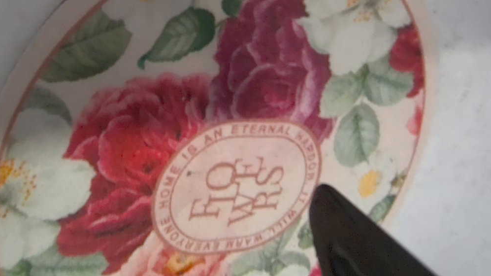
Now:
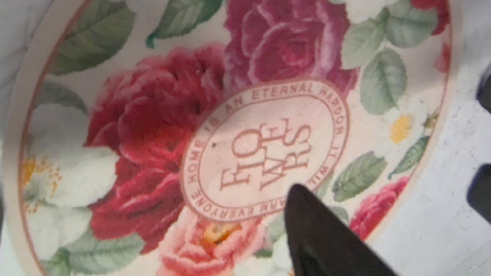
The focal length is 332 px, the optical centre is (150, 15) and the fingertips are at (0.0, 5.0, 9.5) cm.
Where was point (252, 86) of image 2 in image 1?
[232, 121]
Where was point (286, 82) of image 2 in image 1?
[266, 121]
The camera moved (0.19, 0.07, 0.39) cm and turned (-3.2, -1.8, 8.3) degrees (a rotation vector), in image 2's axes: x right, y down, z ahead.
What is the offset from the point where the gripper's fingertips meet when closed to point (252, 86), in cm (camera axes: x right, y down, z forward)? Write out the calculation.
Match in image 1: (232, 121)
Lens distortion: small
Corrected for the turn = (232, 121) rotated by (3.2, 1.8, -8.3) degrees = (255, 88)
Shift in x = 255 − 252 = 3 px, too small to triangulate
Depth by eye ≈ 11.1 cm
Right of the camera ≈ 3.4 cm
Down from the camera ≈ 2.2 cm
From the fingertips = (right, down, depth) − fingertips = (3.4, 2.2, 11.1) − (0.0, 5.0, 9.5) = (3.4, -2.8, 1.6) cm
Between the fingers? no
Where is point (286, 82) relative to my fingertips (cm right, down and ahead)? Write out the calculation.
Match in image 1: (266, 121)
Lens distortion: small
Corrected for the turn = (266, 121) rotated by (3.2, 1.8, -8.3) degrees = (289, 84)
Shift in x = 289 − 286 = 3 px, too small to triangulate
Depth by eye ≈ 11.5 cm
Right of the camera = (x − centre x) × depth ÷ focal length = (286 − 150) × 11.5 ÷ 332 = 4.7 cm
Down from the camera = (y − centre y) × depth ÷ focal length = (82 − 15) × 11.5 ÷ 332 = 2.3 cm
From the fingertips = (right, down, depth) − fingertips = (4.7, 2.3, 11.5) − (0.0, 5.0, 9.5) = (4.7, -2.7, 2.0) cm
Between the fingers? no
